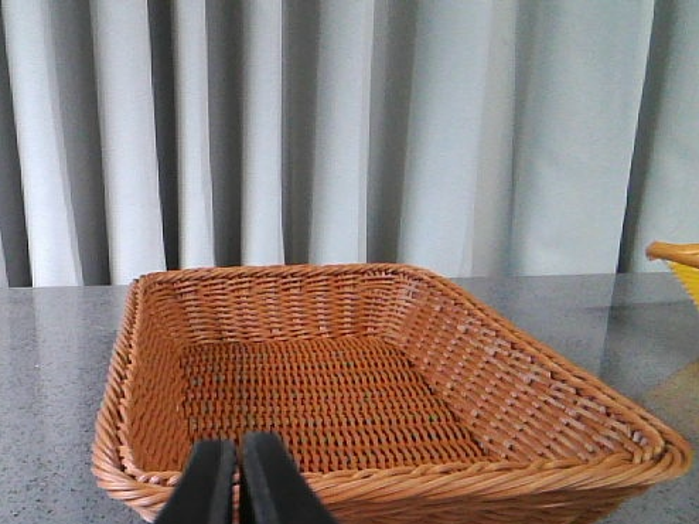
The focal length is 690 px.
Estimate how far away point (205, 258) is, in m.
0.747
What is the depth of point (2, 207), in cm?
74.5
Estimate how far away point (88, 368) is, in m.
0.528
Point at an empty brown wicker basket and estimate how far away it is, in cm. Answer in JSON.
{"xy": [361, 489], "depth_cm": 24.9}
